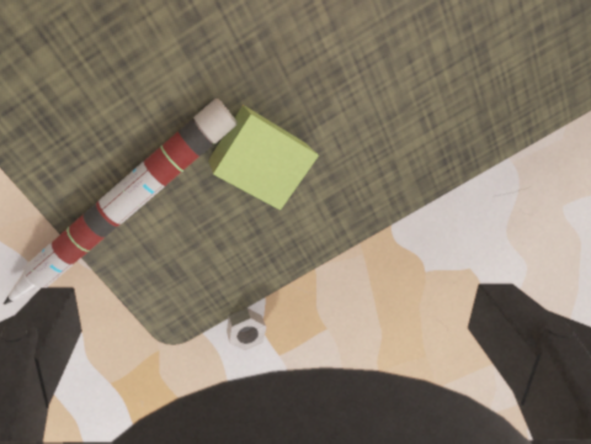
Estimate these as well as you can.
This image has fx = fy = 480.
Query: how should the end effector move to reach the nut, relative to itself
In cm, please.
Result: The fingertips need to go 0.1 cm to the left, 10.6 cm down and 12.0 cm forward.
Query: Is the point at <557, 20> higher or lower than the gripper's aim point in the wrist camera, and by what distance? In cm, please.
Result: 5.7 cm up.
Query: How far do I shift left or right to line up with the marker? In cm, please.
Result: 5.7 cm to the left.
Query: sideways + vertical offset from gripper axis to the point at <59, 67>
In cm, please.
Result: Just 8.0 cm to the left and 4.2 cm up.
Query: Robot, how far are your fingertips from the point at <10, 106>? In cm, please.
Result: It measures 14.7 cm.
